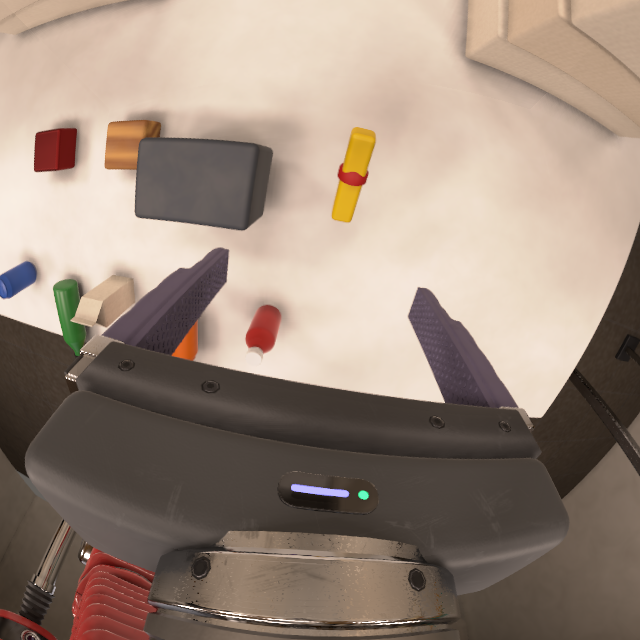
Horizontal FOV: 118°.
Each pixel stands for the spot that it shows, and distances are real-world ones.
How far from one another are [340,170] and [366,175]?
0.03 m

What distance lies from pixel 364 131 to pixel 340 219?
12.4cm

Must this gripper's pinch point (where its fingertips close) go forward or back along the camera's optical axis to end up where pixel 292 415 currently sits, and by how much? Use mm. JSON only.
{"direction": "back", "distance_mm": 138}

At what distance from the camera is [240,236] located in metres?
0.55

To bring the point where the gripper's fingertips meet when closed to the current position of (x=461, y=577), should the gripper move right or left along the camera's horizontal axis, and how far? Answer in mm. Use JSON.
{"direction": "right", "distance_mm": 31}

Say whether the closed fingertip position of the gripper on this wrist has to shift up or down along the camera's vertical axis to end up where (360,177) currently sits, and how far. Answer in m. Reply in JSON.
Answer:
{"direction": "up", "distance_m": 0.140}

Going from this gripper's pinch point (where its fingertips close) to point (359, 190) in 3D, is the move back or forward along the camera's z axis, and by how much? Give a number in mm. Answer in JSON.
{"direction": "forward", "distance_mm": 144}

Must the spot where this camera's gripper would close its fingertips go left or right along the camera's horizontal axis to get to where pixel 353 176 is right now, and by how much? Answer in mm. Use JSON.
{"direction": "right", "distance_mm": 37}

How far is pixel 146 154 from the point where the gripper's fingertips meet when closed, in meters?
0.34

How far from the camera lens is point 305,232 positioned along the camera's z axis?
54.0 cm

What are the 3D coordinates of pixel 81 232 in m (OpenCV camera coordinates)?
(-0.531, -0.195, 0.532)

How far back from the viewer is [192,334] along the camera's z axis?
59.2 centimetres

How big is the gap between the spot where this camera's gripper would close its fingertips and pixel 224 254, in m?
0.07

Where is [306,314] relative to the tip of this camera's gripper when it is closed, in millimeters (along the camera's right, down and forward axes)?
(-28, 14, 411)

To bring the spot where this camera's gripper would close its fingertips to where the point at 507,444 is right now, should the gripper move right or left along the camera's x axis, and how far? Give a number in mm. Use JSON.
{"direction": "right", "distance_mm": 50}

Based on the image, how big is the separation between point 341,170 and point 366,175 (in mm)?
30

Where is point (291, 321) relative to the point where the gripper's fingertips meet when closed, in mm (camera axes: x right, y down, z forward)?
(-59, 28, 420)

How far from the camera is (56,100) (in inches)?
14.96

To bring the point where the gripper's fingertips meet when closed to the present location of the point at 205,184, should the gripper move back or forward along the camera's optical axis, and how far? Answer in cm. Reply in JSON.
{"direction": "forward", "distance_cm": 15.4}

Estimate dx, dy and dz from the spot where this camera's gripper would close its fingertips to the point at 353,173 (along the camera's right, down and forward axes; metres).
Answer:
(0.037, -0.143, 0.122)
